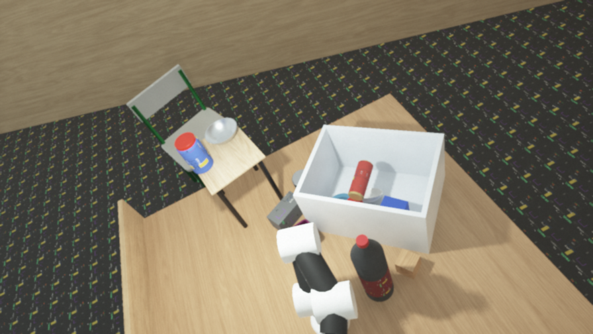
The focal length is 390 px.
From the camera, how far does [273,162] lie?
1639 mm

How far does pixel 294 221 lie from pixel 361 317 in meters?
0.411

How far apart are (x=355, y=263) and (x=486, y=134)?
6.322 feet

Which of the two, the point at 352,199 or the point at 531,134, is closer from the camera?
the point at 352,199

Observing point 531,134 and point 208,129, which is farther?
point 531,134

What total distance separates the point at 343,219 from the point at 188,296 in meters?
0.615

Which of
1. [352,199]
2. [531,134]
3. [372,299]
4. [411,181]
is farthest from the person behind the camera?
[531,134]

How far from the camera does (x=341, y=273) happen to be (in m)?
1.249

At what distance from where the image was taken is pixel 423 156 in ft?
4.222

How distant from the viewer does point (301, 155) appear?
1.614 m

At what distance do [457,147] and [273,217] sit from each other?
5.403ft

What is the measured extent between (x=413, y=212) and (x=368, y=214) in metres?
0.132

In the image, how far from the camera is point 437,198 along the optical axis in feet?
4.012

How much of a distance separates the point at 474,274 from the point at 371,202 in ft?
1.297

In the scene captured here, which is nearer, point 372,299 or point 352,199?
point 372,299

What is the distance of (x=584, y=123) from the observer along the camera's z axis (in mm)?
2368

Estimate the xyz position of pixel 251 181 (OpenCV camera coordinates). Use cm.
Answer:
(-18.7, 6.1, 160.8)

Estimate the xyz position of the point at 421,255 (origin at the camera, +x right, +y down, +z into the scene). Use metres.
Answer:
(0.388, 0.273, 1.207)

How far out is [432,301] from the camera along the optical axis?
1115 mm

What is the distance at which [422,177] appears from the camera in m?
1.373

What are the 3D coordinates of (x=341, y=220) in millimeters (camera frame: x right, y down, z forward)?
(142, 169, 1236)

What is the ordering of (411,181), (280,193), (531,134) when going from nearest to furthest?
1. (411,181)
2. (280,193)
3. (531,134)

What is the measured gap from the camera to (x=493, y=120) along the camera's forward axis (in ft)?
8.470
